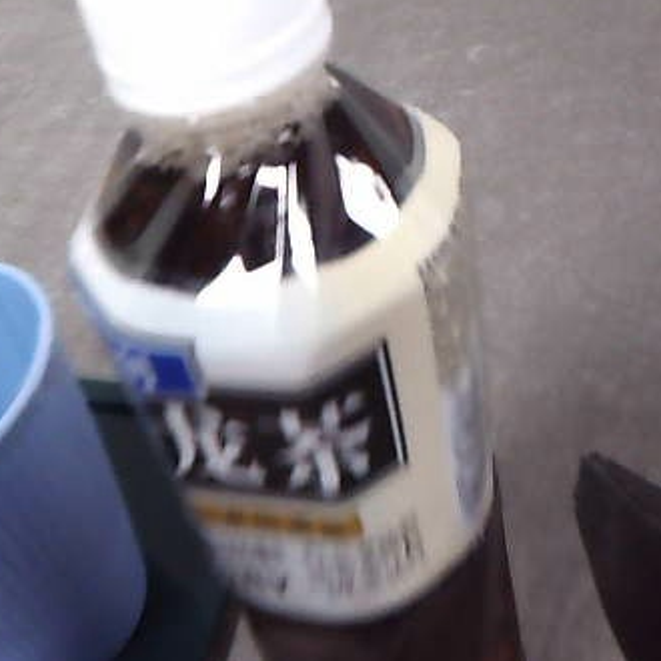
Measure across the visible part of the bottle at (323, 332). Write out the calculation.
Physical size ≈ 4.8 cm
Edge pixels: (115, 359), (475, 314)
Size in pixels = sqrt((475 - 115)^2 + (359 - 314)^2) = 363 px
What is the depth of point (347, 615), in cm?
14.3
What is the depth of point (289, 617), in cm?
14.8
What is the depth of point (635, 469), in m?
0.268
